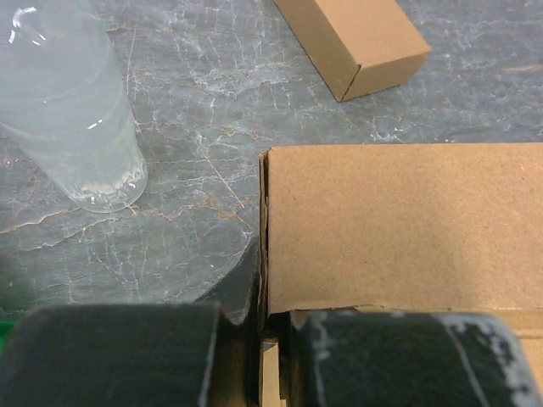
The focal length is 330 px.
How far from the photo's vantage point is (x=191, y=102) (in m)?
0.320

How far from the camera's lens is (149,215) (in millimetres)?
273

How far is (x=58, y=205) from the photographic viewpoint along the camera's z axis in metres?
0.262

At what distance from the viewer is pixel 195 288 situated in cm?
25.9

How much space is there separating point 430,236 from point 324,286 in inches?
1.14

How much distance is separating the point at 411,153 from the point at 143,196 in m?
0.238

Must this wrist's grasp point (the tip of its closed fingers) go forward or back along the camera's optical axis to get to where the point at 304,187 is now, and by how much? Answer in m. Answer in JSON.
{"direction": "back", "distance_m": 0.061}

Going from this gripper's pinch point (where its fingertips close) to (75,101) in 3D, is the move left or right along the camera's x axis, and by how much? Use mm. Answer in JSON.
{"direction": "left", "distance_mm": 90}

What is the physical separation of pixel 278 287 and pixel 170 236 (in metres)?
0.213

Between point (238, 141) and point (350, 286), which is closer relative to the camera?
point (350, 286)

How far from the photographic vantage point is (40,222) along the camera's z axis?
25.5 centimetres

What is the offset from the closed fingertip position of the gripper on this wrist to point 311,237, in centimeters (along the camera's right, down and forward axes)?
(1.1, -1.1, -6.8)

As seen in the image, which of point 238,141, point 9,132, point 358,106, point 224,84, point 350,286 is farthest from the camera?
point 358,106

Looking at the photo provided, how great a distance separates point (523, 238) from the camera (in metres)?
0.080

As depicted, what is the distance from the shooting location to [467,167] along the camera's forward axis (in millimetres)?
90

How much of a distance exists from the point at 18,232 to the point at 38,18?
18.8cm

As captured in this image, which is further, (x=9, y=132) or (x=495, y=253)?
(x=9, y=132)

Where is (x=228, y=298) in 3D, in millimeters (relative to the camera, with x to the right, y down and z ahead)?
(-12, 23, 83)

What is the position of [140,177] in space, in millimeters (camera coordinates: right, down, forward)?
(-108, -21, 262)

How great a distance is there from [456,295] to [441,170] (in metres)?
0.034

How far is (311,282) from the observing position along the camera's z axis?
0.247ft

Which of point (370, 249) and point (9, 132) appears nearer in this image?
point (370, 249)

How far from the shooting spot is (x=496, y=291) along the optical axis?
7.3cm

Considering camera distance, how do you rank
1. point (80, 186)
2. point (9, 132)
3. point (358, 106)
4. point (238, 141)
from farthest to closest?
point (358, 106) → point (238, 141) → point (80, 186) → point (9, 132)

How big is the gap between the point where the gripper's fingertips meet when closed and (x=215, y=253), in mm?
133

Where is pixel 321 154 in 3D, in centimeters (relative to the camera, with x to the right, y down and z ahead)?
(1.2, -1.4, 9.4)
